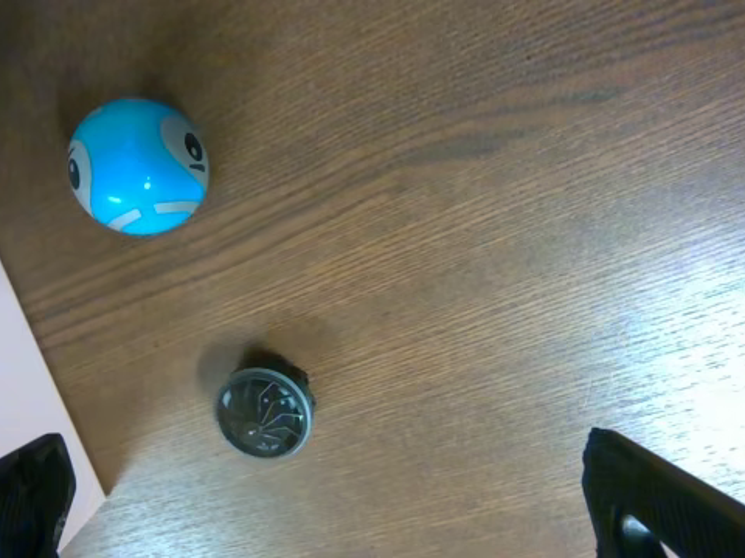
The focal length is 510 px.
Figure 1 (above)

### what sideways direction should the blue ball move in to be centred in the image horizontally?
right

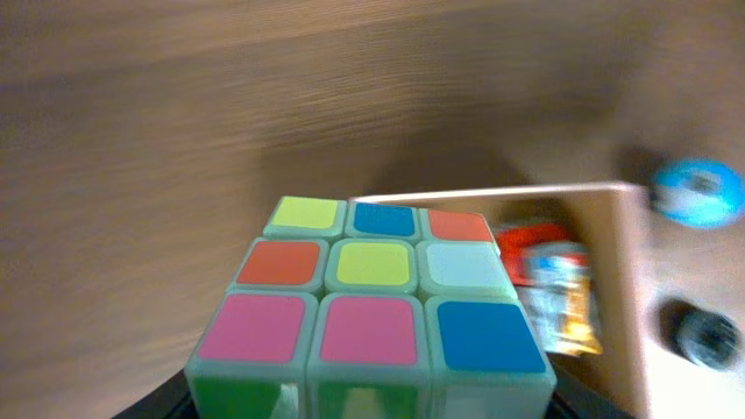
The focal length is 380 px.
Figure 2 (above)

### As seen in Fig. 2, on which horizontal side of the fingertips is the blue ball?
right

